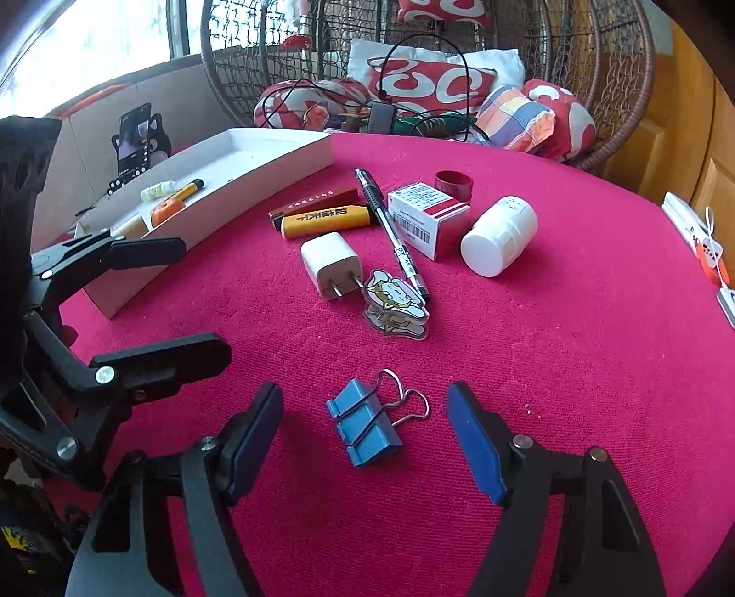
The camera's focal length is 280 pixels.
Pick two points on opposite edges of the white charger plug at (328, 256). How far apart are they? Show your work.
Physical size ≈ 3.7 cm
Opposite edges: (320, 236), (345, 294)
Size in the image = √((345 − 320)² + (294 − 236)²) = 63 px
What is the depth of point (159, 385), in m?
0.07
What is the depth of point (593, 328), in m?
0.14
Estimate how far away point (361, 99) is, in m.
0.60
